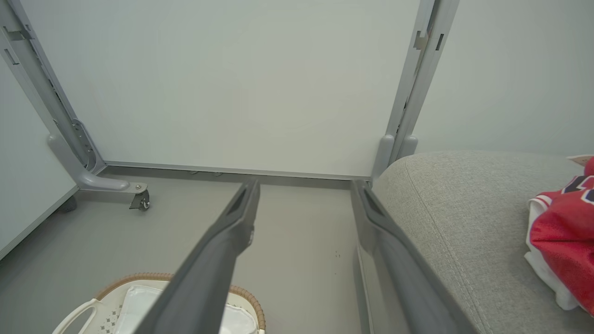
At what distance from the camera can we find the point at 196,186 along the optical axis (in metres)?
0.794

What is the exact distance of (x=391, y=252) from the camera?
0.070 metres

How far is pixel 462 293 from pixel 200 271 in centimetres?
26.0

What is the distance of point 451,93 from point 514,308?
53.1 cm

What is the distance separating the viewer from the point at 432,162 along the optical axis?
0.367 metres

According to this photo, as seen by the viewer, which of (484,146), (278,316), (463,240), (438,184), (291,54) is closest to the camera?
(463,240)

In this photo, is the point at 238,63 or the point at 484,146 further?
the point at 484,146

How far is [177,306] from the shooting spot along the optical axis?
0.054 meters

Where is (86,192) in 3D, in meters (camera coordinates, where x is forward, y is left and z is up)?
(0.751, 0.715, -0.093)

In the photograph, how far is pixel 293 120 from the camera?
0.641m

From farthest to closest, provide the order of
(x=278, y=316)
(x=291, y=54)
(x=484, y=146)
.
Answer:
(x=484, y=146) → (x=291, y=54) → (x=278, y=316)

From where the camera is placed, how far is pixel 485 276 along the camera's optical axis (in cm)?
21.6

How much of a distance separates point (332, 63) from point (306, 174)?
1.134ft

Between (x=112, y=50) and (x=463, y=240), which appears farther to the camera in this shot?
(x=112, y=50)

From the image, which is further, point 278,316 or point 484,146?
point 484,146

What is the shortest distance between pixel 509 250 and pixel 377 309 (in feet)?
0.706

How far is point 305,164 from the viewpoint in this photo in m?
0.726

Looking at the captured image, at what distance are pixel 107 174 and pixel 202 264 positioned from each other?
1.022 meters

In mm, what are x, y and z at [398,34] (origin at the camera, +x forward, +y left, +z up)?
(507, -230, 296)

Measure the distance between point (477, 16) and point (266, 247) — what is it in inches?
28.80

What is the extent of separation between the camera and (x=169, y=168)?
769 millimetres

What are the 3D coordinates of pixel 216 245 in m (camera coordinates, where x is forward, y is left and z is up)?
(0.072, 0.026, -0.026)

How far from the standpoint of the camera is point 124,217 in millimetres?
676
